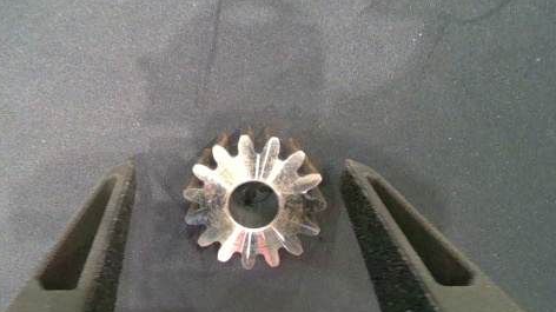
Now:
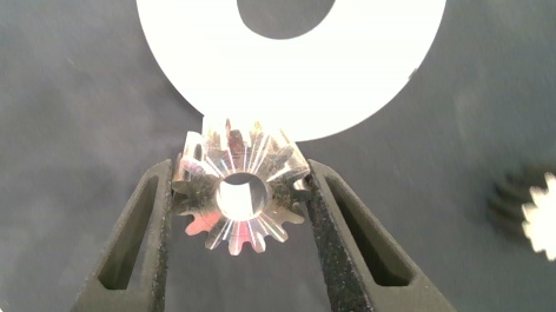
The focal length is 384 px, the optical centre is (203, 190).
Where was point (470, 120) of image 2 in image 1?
out of view
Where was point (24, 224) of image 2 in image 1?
out of view
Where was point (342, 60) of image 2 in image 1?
out of view
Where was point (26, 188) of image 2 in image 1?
out of view
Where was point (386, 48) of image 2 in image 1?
out of view
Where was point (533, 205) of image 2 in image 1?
out of view
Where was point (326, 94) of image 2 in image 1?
out of view
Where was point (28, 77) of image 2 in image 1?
out of view
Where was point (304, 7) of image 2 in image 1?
out of view
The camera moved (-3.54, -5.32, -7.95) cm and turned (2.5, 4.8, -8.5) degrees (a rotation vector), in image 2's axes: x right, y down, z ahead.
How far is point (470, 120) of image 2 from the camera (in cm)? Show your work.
Match in image 1: out of view, so can't triangulate
Estimated depth: about 18.6 cm
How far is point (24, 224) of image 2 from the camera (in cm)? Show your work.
Match in image 1: out of view, so can't triangulate
Estimated depth: about 22.0 cm
